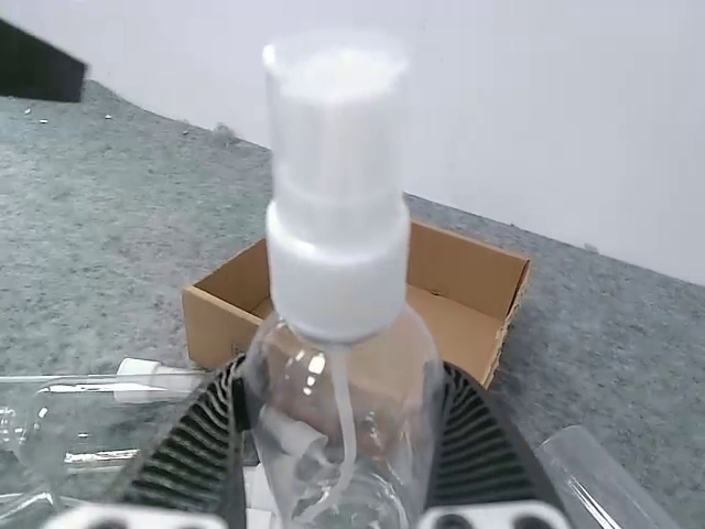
<question>which of point (89, 89) and point (467, 256) does the camera see from farther away</question>
<answer>Point (89, 89)</answer>
<question>Give me the range from the camera to point (455, 425).</question>
<answer>Roughly 10.0 centimetres</answer>
<question>How far away from the viewer does point (144, 99) sit?</question>
<answer>Roughly 63.0 centimetres</answer>
<question>What's the depth of the bottle near (343, 431) in this frame?</question>
<answer>Roughly 10.5 centimetres</answer>
<question>Which has the lower depth value, point (143, 416) or point (136, 136)?</question>
<answer>Point (143, 416)</answer>
<question>How far does point (393, 392) lie from the point of view of this shot?</question>
<answer>Roughly 10.4 centimetres</answer>
<question>Give me the direct distance from point (89, 89) to the bottle near (343, 431).</question>
<answer>Roughly 69.7 centimetres</answer>
